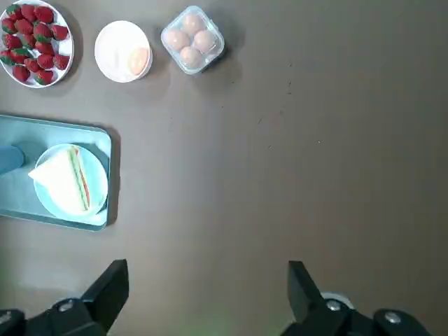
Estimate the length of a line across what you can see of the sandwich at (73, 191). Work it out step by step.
Physical size ≈ 13.6 cm
Opposite edges: (50, 158), (87, 210)
Size in pixels = √((87 - 50)² + (210 - 158)²) = 64 px
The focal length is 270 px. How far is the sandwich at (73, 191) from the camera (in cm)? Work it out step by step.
Depth = focal length · physical size / size in pixels = 270 · 13.6 / 64 = 57.4 cm
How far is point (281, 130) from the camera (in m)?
0.575
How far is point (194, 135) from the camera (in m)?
0.599
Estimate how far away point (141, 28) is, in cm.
57.5
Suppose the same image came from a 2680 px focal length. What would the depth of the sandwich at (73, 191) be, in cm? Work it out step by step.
Depth = focal length · physical size / size in pixels = 2680 · 13.6 / 64 = 569.5 cm
